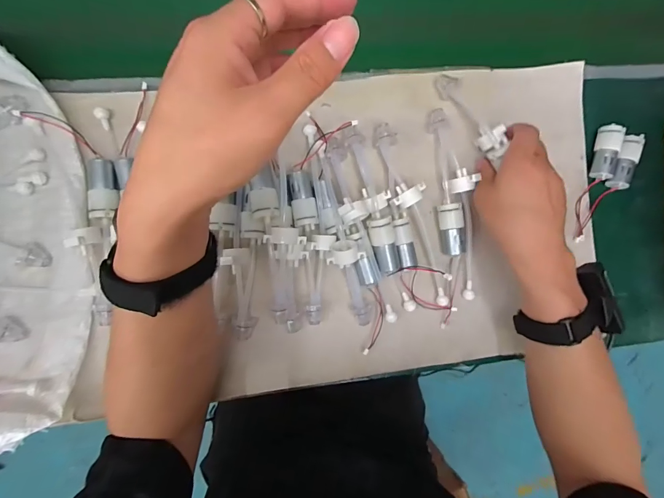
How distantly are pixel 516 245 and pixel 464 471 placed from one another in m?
1.295

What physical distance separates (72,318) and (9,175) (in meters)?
0.155

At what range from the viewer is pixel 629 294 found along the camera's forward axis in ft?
1.515

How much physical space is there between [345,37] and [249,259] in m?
0.249

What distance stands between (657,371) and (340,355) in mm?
1629

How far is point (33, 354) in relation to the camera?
0.362m

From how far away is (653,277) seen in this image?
46.7 cm

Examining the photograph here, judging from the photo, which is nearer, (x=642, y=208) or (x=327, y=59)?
(x=327, y=59)

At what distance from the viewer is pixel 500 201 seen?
0.359 metres

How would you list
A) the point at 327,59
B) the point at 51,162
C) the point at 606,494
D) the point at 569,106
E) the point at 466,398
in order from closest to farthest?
the point at 327,59
the point at 606,494
the point at 51,162
the point at 569,106
the point at 466,398

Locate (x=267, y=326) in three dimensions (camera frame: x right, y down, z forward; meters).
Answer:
(-0.070, 0.085, 0.398)

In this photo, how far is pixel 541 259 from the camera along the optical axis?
33.9 cm

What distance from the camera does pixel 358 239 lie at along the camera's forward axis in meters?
0.380

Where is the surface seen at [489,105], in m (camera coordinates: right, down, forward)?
(0.186, -0.169, 0.430)

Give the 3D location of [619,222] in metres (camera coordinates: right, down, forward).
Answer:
(0.359, -0.033, 0.457)

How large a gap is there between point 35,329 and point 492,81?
1.827 feet

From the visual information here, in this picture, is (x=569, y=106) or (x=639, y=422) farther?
(x=639, y=422)

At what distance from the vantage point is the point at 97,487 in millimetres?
264

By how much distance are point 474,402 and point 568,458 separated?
3.588 ft

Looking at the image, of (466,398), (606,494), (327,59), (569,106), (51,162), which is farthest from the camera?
(466,398)

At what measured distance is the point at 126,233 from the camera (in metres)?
0.192

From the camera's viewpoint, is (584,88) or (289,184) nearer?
(289,184)

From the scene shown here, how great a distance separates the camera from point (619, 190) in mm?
446
